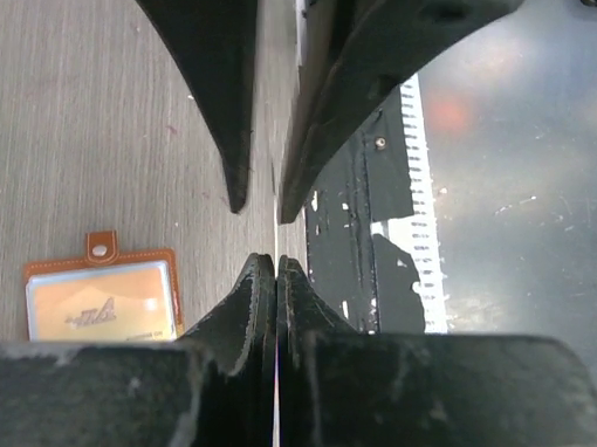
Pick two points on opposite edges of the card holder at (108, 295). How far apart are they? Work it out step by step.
True span ≈ 10.1 cm
Edges: (26, 288), (177, 284)
Apparent span = √((177 - 26)² + (288 - 284)²) = 151 px
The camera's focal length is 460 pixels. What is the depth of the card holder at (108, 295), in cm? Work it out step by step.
Distance from the camera = focal length × true span / apparent span = 460 × 10.1 / 151 = 30.8 cm
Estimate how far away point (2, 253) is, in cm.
31.7
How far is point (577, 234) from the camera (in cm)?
48.2
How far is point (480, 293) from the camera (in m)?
0.426
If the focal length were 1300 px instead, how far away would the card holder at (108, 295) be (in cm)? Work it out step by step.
Distance from the camera = focal length × true span / apparent span = 1300 × 10.1 / 151 = 87.0 cm
